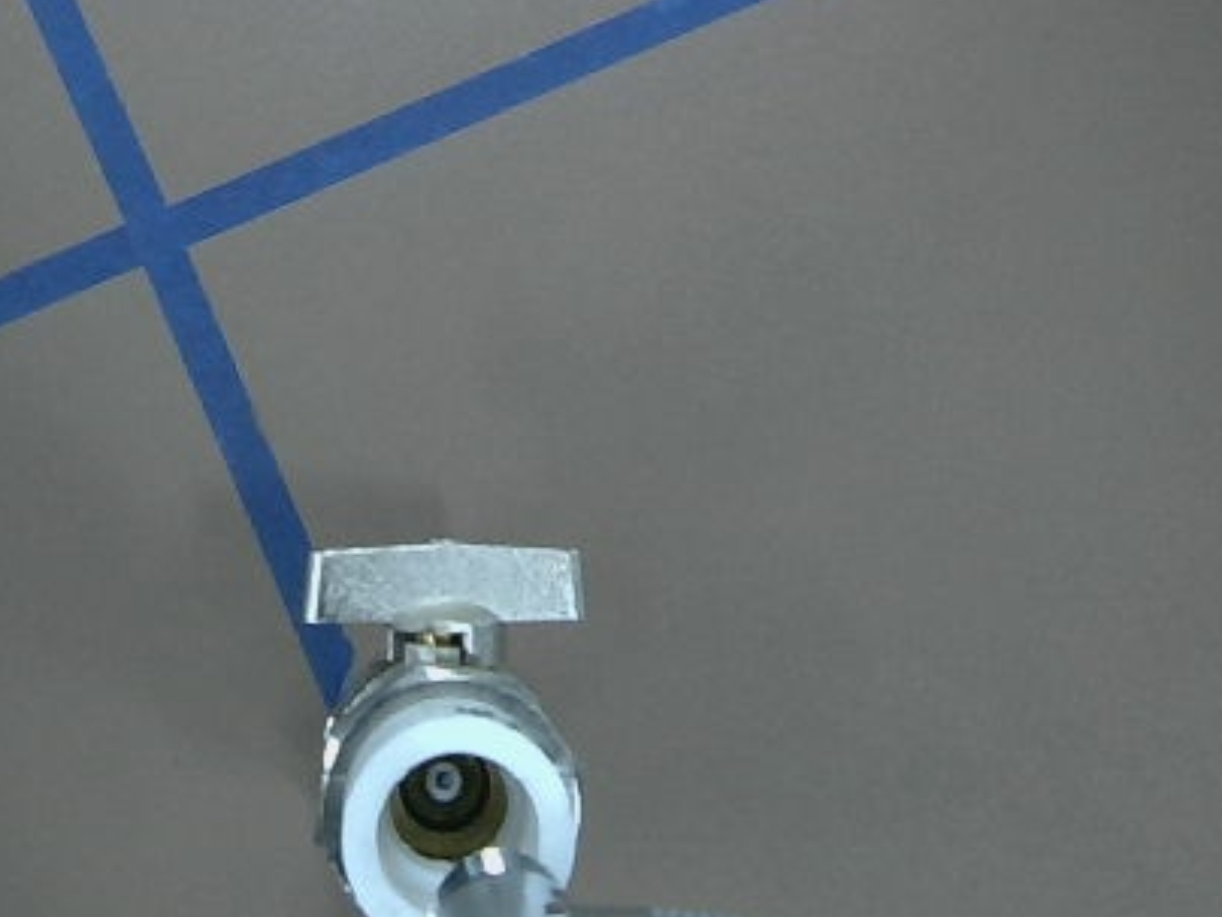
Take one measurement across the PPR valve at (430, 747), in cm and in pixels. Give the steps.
Physical size: about 3.9 cm
Opposite edges: (325, 747), (567, 747)
Size in the image = 567 - 325 = 242 px
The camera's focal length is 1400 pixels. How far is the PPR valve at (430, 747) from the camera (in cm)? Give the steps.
Depth = focal length * physical size / size in the image = 1400 * 3.9 / 242 = 22.6 cm
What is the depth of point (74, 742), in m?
0.29
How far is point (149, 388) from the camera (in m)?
0.30
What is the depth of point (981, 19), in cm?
31.4
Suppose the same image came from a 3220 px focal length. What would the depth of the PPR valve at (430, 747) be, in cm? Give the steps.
Depth = focal length * physical size / size in the image = 3220 * 3.9 / 242 = 51.9 cm
